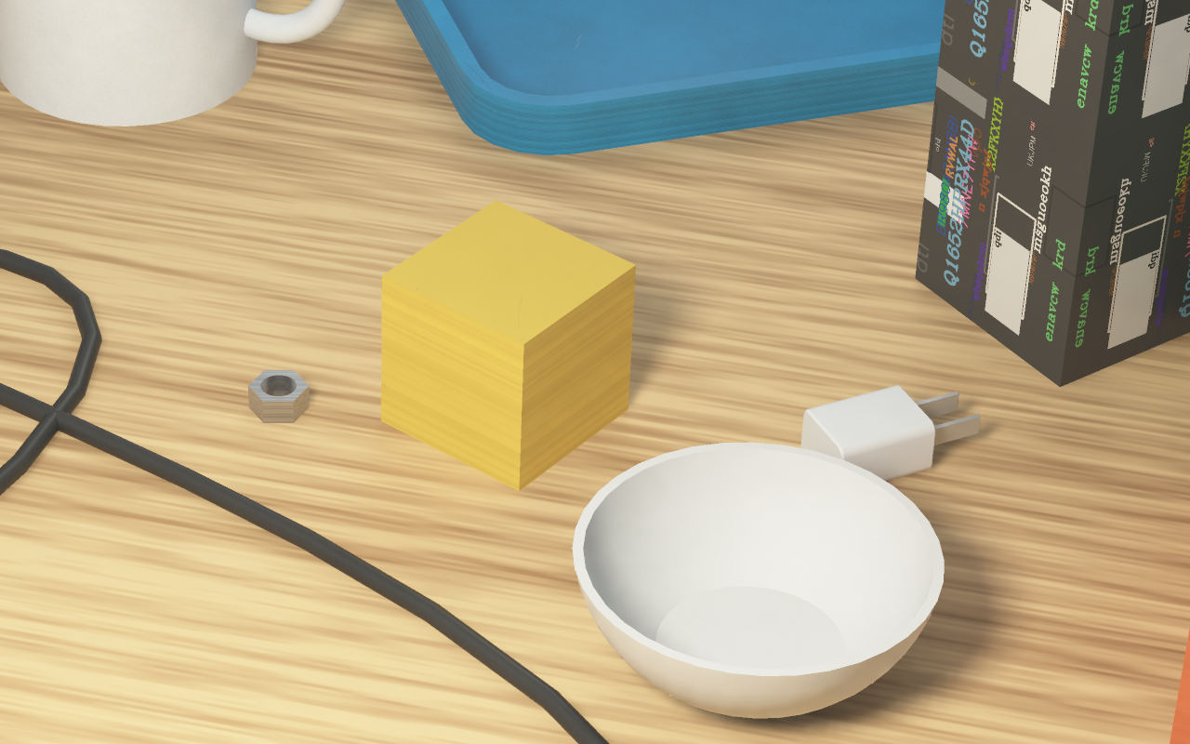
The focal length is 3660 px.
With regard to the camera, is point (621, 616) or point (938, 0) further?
point (938, 0)

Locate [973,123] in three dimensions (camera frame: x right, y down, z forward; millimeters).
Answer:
(118, -77, 1138)

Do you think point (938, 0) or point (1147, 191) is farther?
point (938, 0)

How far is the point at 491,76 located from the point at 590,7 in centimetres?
6.1

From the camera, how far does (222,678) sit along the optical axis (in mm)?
1019

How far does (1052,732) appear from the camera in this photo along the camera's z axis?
1.01 meters

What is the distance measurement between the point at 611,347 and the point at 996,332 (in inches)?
5.37

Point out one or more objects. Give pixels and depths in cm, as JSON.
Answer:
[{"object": "bowl", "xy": [757, 576], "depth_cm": 105.5}, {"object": "block", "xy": [507, 343], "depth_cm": 106.6}]

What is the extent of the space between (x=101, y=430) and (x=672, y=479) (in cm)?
17.8

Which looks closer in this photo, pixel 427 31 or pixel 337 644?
pixel 337 644

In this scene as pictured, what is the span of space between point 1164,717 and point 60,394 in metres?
0.35

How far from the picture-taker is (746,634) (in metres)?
1.04

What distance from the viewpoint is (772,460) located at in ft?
3.46

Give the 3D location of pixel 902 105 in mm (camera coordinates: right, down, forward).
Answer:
(107, -93, 1279)

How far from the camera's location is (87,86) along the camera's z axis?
124.1cm

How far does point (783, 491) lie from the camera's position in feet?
3.46

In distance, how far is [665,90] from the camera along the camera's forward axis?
124.4cm

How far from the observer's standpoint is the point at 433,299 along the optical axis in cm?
107.8
